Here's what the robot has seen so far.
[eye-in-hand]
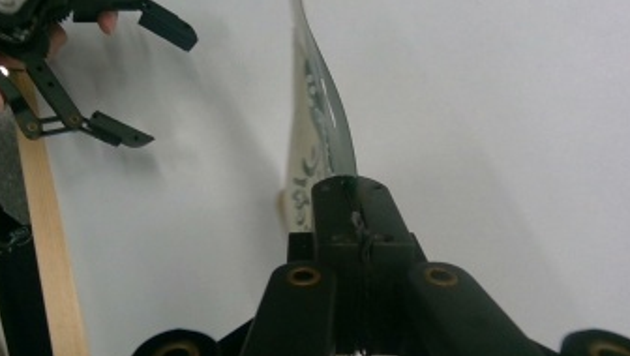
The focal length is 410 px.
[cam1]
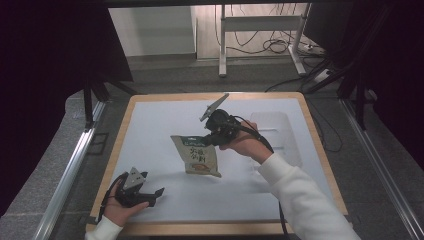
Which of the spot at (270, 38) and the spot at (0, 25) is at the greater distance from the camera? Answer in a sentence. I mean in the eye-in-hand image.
My answer is the spot at (270, 38).
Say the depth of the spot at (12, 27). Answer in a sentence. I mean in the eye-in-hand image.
I'd say 21.8 centimetres.
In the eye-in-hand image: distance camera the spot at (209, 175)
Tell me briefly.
Depth: 29.3 centimetres.
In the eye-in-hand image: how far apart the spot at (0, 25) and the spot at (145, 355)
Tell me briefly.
~23.7 centimetres
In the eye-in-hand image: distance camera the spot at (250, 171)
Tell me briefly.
About 29.2 centimetres from the camera.
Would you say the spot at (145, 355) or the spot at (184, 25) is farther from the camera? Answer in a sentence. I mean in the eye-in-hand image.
I'd go with the spot at (184, 25).
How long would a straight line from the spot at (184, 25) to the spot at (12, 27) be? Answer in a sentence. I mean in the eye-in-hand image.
It comes to 10.4 centimetres.
